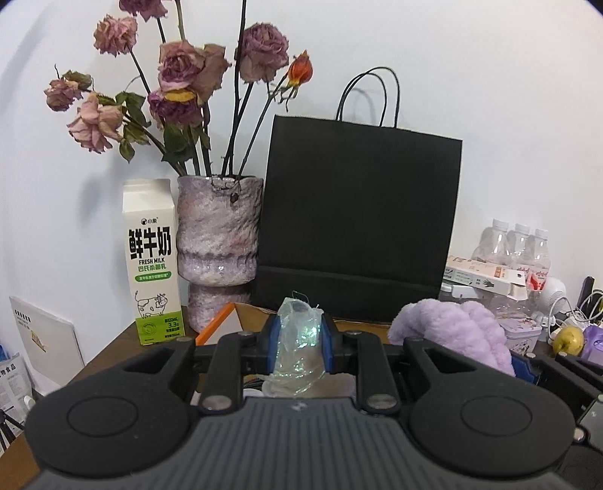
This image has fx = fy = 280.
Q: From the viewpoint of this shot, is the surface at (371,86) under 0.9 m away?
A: Yes.
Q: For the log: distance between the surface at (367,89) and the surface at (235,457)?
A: 0.494 m.
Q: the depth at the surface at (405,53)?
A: 0.379 m.
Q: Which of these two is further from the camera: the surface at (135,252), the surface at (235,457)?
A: The surface at (135,252).
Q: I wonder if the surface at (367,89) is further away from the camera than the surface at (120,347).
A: Yes.
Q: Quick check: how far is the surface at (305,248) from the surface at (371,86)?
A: 0.297 m.
